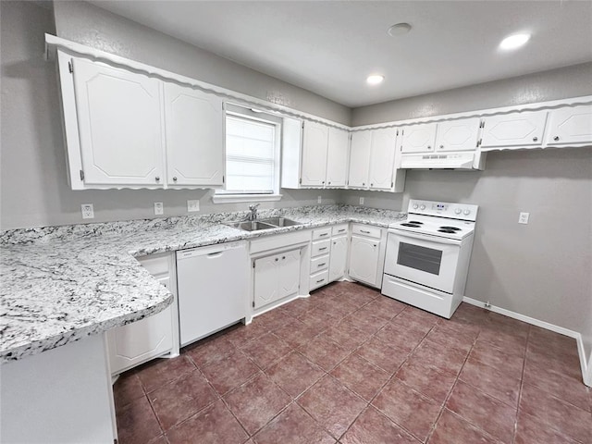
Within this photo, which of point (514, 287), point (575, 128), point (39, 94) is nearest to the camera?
point (39, 94)

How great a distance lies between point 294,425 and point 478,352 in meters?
1.77

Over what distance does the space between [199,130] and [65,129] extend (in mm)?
871

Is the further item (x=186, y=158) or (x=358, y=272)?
(x=358, y=272)

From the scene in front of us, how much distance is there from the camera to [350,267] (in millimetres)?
3576

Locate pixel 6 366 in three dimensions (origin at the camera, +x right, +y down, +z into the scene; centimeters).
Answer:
(-89, 44, 77)

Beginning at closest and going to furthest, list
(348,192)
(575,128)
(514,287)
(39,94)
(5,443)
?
(5,443) → (39,94) → (575,128) → (514,287) → (348,192)

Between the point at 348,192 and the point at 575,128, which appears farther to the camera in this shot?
the point at 348,192

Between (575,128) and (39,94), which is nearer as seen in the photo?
(39,94)

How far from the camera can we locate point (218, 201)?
8.71ft

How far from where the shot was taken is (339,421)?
1.55 m

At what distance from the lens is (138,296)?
3.37ft

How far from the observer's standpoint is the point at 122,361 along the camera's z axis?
173cm

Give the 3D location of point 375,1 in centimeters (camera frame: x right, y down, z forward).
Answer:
(50, -139, 158)

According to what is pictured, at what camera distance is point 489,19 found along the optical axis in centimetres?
170

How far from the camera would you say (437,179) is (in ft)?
10.6

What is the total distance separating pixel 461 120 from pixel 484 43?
94 centimetres

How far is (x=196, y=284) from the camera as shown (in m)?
2.02

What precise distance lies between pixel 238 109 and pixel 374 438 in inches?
118

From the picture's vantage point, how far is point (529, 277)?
2689 millimetres

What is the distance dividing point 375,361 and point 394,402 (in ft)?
1.28

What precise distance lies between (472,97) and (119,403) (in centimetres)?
418

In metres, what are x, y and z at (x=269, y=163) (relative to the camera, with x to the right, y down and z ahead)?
(-0.34, -0.76, 3.25)
